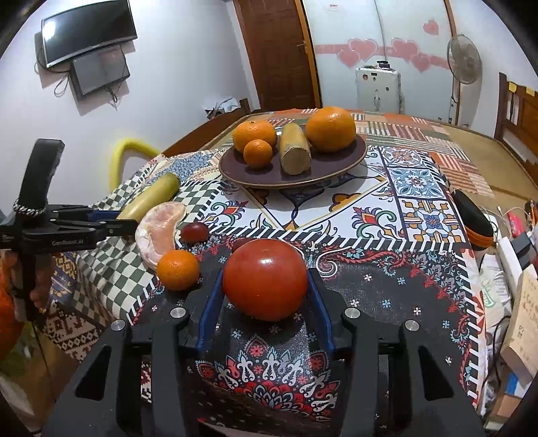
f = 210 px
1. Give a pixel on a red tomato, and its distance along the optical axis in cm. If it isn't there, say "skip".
(x=265, y=278), 9.7 cm
